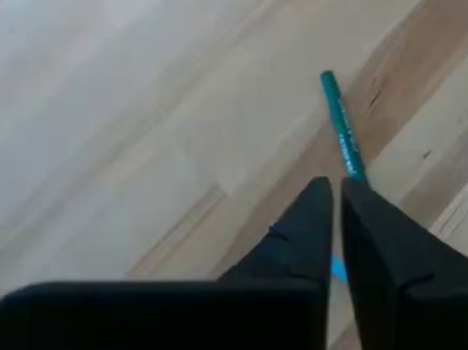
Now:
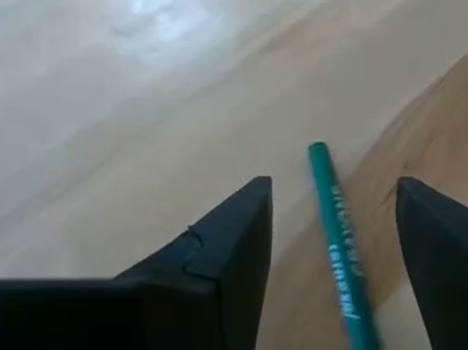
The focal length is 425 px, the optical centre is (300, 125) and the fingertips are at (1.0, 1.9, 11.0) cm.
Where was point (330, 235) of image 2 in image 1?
[338, 129]
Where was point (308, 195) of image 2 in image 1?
[321, 105]
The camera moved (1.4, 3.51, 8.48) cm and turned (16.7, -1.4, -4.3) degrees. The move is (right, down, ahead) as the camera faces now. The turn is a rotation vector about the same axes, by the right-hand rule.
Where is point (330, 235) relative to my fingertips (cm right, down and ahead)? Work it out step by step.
In image 1: (338, 129)
Lens distortion: small
Without the rotation = (338, 129) rotated by (-16.7, 1.4, 4.3) degrees = (345, 260)
Parallax in y = 260 - 235 = 25 px
Pixels from centre = 260 - 125 = 135 px
Depth = (focal length * move down - pixels from centre * move ahead) / parallax = (425 * 3.51 - 135 * 8.48) / 25 = (1491.75 - 1144.8) / 25 = 346.95 / 25 = 13.9 cm
Right of the camera = (x - centre x) * depth / focal length = (330 - 300) * 13.9 / 425 = 1.0 cm
Down from the camera = (y - centre y) * depth / focal length = (235 - 125) * 13.9 / 425 = 3.6 cm
From the fingertips = (right, down, depth) - fingertips = (1.0, 3.6, 13.9) - (1.0, 1.9, 11.0) = (0.0, 1.7, 2.9) cm
Between the fingers? no
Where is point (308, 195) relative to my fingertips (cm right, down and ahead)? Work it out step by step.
In image 1: (321, 105)
Lens distortion: small
Without the rotation = (321, 105) rotated by (-16.7, 1.4, 4.3) degrees = (329, 233)
Parallax in y = 233 - 195 = 38 px
Pixels from centre = 233 - 125 = 108 px
Depth = (focal length * move down - pixels from centre * move ahead) / parallax = (425 * 3.51 - 108 * 8.48) / 38 = (1491.75 - 915.84) / 38 = 575.91 / 38 = 15.2 cm
Right of the camera = (x - centre x) * depth / focal length = (308 - 300) * 15.2 / 425 = 0.3 cm
Down from the camera = (y - centre y) * depth / focal length = (195 - 125) * 15.2 / 425 = 2.5 cm
From the fingertips = (right, down, depth) - fingertips = (0.3, 2.5, 15.2) - (1.0, 1.9, 11.0) = (-0.7, 0.6, 4.2) cm
Between the fingers? no
